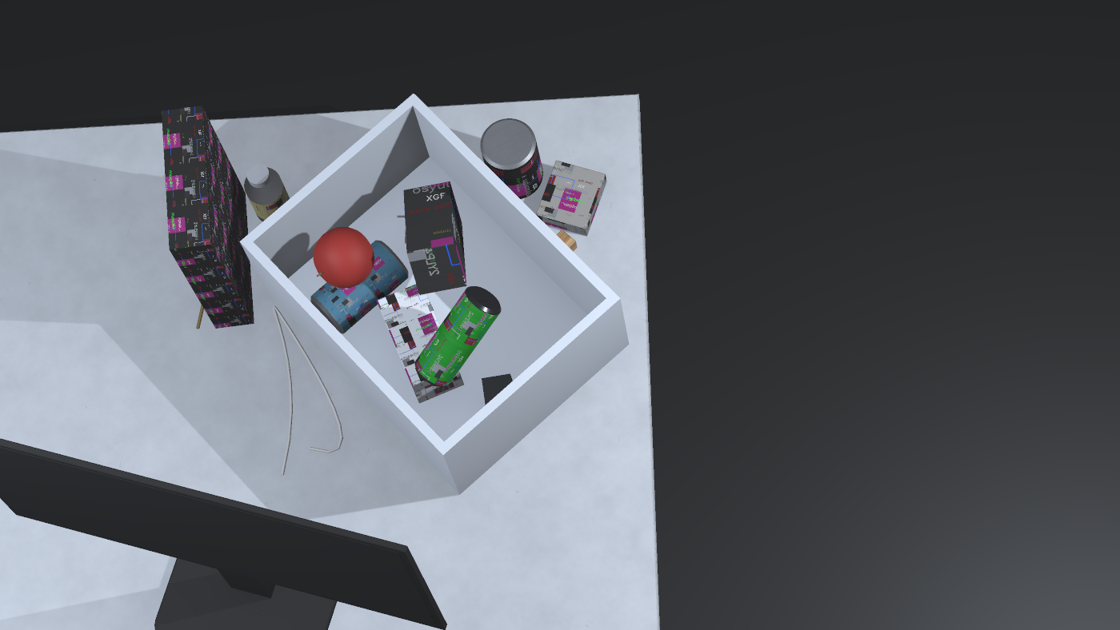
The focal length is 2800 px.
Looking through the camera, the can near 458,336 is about 3.55 m away.
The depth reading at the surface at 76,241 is 3.82 m.
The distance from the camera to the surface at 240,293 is 3.67 m.
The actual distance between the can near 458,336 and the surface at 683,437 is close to 0.85 m.
